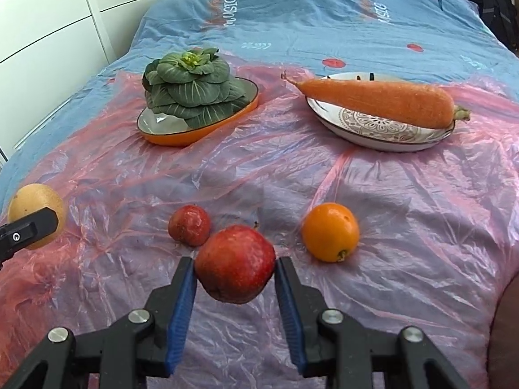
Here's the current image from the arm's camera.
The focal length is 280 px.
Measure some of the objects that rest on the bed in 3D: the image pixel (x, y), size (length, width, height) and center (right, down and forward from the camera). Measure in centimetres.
1. orange fruit: [330, 232]; [3.4, 3.4, 2.2]; [4.9, 2.8, 18.2] cm

